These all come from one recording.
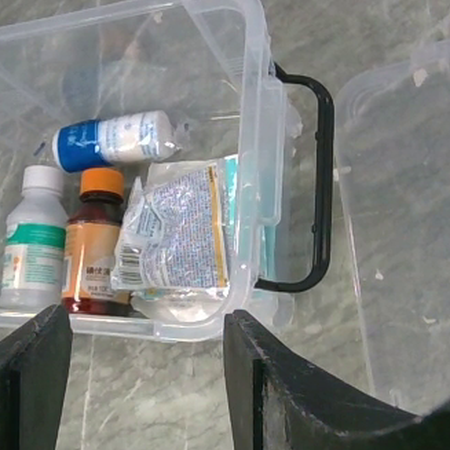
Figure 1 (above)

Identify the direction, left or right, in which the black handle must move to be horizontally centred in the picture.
left
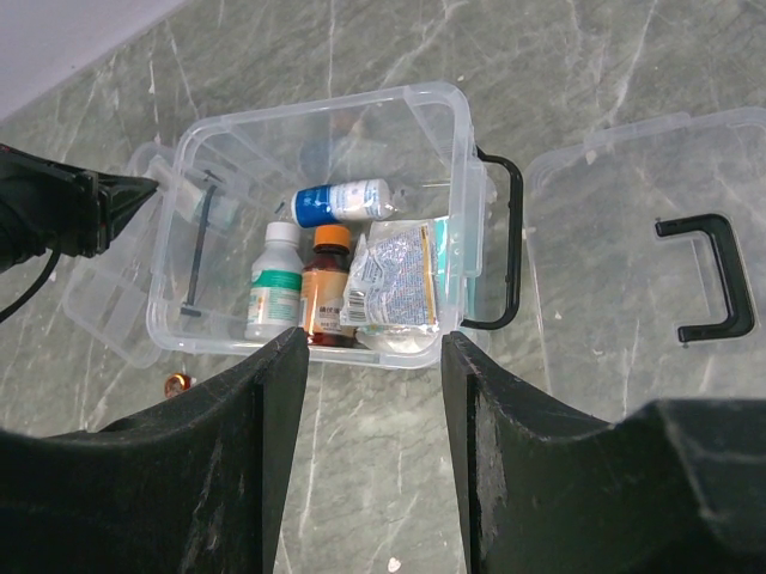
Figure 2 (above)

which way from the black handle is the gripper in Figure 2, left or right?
left
